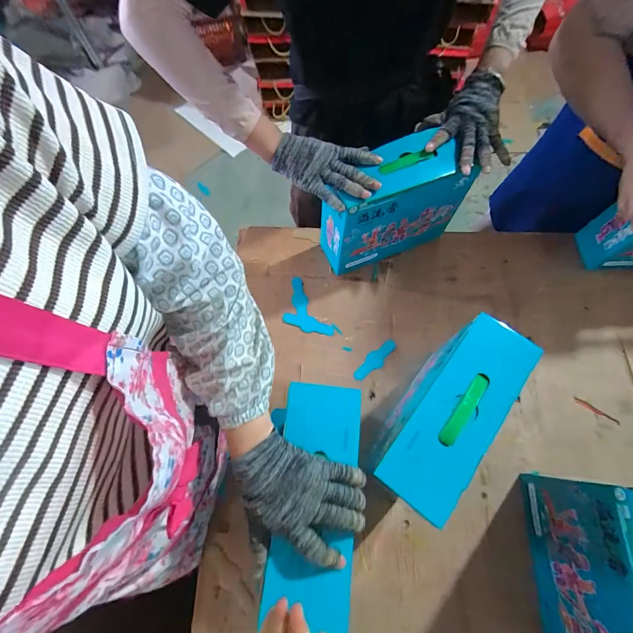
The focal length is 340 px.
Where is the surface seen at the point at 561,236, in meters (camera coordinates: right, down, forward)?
(0.577, -0.189, 0.792)

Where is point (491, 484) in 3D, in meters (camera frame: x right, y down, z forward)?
(0.310, 0.298, 0.595)

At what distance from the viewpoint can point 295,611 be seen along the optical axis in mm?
285

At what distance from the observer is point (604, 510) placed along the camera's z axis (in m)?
0.417

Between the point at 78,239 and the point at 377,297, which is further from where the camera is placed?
the point at 377,297

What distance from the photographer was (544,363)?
0.673 meters

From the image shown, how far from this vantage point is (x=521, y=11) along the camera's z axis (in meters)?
0.570

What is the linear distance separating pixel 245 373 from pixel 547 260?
0.743 meters

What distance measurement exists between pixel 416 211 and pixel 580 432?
518 mm

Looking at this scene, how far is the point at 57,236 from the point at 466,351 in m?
0.442

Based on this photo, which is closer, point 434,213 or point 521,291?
point 434,213

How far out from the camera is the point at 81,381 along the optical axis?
197mm

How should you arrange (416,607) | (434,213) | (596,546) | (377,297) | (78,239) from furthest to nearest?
(377,297), (434,213), (416,607), (596,546), (78,239)

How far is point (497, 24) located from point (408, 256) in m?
0.422

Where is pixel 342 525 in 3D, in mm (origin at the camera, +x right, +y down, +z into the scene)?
(28, 220, 355)

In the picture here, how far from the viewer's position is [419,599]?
0.540m

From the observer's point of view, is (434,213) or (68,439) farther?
(434,213)

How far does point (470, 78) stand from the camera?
590 millimetres

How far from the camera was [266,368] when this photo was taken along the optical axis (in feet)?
1.171

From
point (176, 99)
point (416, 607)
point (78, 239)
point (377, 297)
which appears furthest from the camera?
point (176, 99)

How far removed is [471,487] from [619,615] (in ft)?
0.709

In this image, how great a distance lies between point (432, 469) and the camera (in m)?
0.398

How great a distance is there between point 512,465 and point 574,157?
2.457 feet
